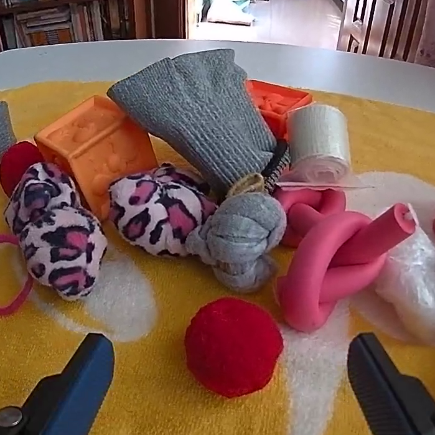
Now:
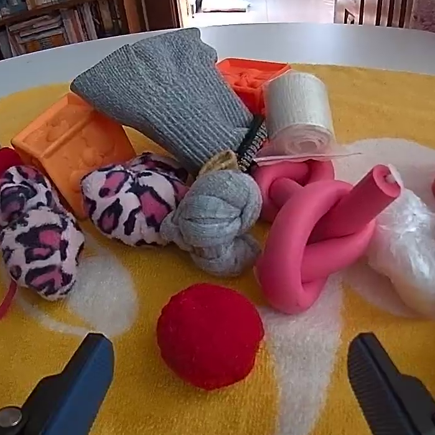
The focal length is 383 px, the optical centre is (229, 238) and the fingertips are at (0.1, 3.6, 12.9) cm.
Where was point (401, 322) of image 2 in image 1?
[401, 346]
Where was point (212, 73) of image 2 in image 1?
[244, 96]
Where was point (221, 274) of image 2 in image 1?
[241, 290]
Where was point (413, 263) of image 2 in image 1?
[419, 293]
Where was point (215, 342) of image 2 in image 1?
[246, 353]
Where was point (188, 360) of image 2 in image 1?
[218, 369]
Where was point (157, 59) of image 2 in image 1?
[196, 76]
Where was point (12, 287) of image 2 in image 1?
[29, 284]
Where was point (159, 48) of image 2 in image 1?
[197, 66]
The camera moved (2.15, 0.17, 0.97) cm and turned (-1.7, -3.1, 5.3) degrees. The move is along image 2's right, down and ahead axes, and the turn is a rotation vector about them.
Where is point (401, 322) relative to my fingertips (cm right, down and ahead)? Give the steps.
Match in image 1: (401, 346)
Lens distortion: too large to triangulate
Estimated depth ≈ 16.1 cm
Right of the camera ≈ 8.0 cm
Down from the camera ≈ 3.9 cm
From the fingertips = (right, down, depth) − fingertips = (8.0, 3.9, 16.1) − (0.1, 3.6, 12.9) = (7.9, 0.3, 3.2) cm
Between the fingers? no
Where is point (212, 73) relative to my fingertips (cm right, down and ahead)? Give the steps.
Match in image 1: (244, 96)
Lens distortion: large, but it mostly cancels out here
With the camera's turn undone = (244, 96) rotated by (1.7, 3.1, -5.3) degrees = (251, 81)
Disparity in x = 251 − 212 = 39 px
Pixels from centre = 251 − 229 = 22 px
Depth = (focal length × move right − pixels from centre × move ahead) ÷ disparity = (383 × 2.15 − 22 × 0.97) ÷ 39 = (823.45 − 21.34) ÷ 39 = 802.11 ÷ 39 = 20.6 cm
Right of the camera ≈ -1.0 cm
Down from the camera ≈ -9.5 cm
From the fingertips = (right, down, depth) − fingertips = (-1.0, -9.5, 20.6) − (0.1, 3.6, 12.9) = (-1.1, -13.1, 7.7) cm
Between the fingers? no
